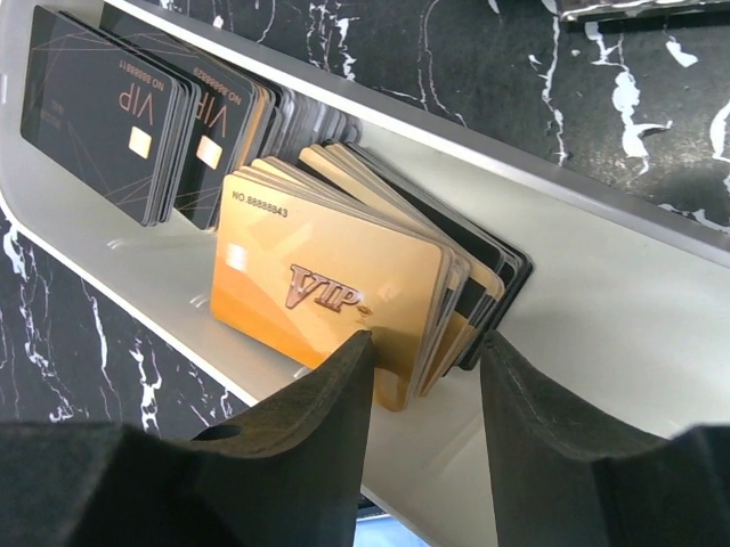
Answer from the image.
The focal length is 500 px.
Horizontally, the white tray @ <692, 331> is offset from the gripper to the right.
Projected onto the approach axis, the distance from the fingertips to the white tray @ <692, 331> comes to 0.4 inches.
